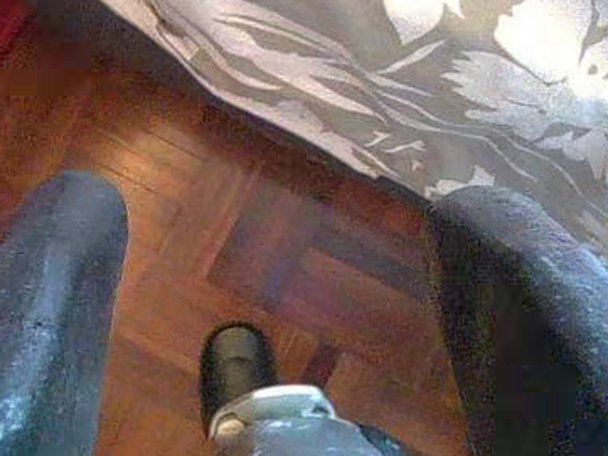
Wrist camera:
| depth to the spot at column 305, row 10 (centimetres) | 28.6 |
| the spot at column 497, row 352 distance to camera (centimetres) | 8.4 |
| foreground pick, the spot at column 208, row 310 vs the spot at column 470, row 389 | spot at column 470, row 389 |
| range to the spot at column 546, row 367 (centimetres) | 7.2 |
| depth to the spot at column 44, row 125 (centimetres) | 61.4 |
